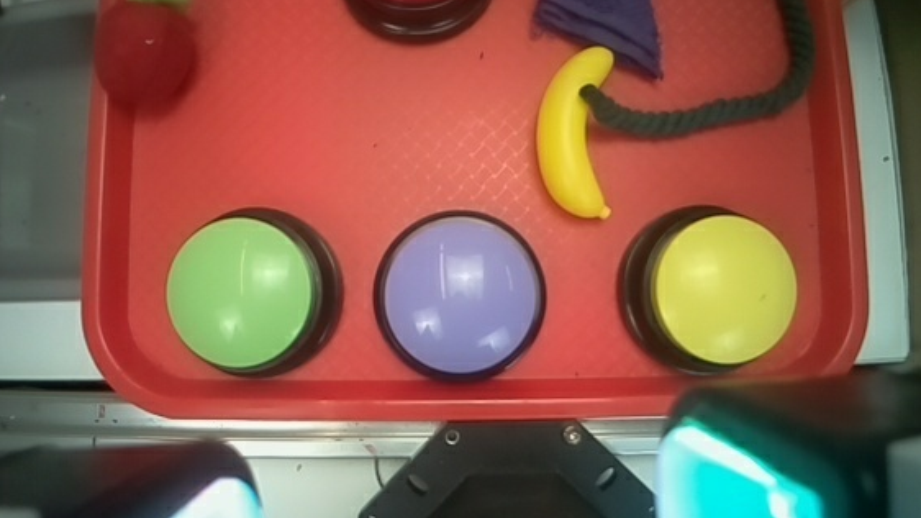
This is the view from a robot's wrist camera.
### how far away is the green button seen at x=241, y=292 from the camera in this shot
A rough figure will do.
25 cm

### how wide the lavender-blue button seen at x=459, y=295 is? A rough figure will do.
8 cm

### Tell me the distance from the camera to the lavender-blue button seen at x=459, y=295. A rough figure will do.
25 cm

